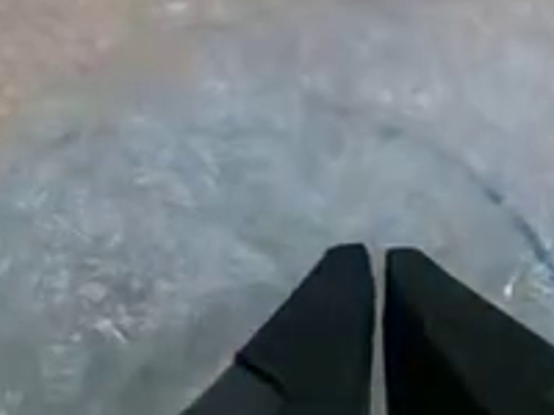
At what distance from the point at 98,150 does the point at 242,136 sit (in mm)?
43

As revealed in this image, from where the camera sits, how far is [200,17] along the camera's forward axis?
310 mm

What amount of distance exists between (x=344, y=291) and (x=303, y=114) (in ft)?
0.619

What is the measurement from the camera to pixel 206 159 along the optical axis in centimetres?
26.2

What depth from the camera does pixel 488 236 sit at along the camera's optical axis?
25.3cm

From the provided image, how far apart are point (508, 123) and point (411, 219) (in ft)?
0.177

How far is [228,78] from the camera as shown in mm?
287

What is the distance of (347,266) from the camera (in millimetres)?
99

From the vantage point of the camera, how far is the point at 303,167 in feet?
0.862

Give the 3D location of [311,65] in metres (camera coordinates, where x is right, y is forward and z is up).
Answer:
(0.012, 0.292, 0.047)

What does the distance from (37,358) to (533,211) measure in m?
0.143

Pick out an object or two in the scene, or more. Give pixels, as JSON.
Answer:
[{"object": "bubble wrap", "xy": [361, 231]}]

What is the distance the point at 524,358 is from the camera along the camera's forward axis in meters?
0.076

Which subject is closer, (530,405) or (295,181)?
(530,405)

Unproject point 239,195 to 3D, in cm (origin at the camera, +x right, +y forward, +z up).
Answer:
(-1.0, 25.4, 0.4)

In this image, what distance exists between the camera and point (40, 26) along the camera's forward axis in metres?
0.307

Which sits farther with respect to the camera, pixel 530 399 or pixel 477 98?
pixel 477 98
